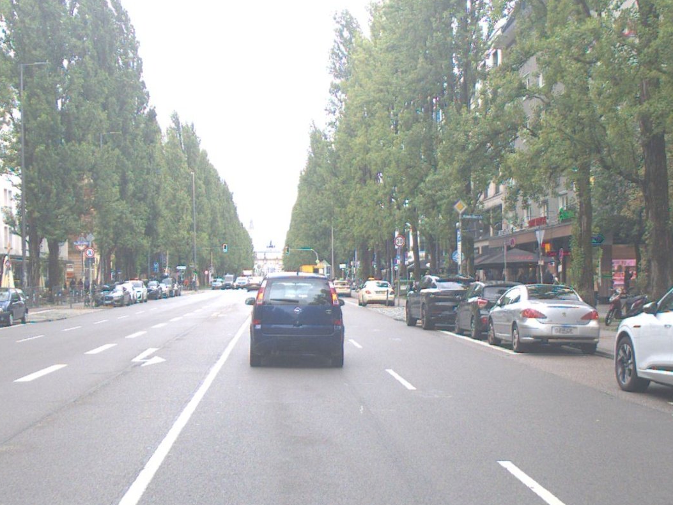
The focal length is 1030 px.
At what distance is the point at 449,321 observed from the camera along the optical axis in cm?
3236

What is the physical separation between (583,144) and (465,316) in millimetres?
6006

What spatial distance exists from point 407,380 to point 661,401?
155 inches

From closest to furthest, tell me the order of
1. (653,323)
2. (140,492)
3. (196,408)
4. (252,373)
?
1. (140,492)
2. (196,408)
3. (653,323)
4. (252,373)

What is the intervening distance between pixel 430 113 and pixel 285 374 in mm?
54195

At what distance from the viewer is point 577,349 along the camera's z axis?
23536 mm

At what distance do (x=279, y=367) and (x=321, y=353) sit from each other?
0.81m

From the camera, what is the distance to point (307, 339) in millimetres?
17313

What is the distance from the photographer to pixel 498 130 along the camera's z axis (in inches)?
1455

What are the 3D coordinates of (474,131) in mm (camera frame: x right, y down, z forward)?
(4822, -4046, 36458)

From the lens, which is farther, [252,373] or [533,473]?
[252,373]

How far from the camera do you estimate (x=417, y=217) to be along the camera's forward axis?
208 feet

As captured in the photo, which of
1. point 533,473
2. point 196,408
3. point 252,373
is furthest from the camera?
point 252,373

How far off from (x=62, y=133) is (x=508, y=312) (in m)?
49.4

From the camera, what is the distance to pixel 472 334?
95.4 ft

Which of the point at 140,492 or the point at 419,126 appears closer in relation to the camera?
the point at 140,492

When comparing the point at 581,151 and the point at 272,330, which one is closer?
the point at 272,330

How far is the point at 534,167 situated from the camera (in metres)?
36.0

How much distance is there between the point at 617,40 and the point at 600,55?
1161mm

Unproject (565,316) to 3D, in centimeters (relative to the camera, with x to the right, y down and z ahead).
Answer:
(476, 127, 2169)

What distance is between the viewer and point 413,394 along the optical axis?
1397 centimetres

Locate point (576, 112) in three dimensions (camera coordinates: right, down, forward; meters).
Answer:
(7.07, -3.94, 30.82)

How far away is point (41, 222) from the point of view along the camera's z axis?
66160 millimetres
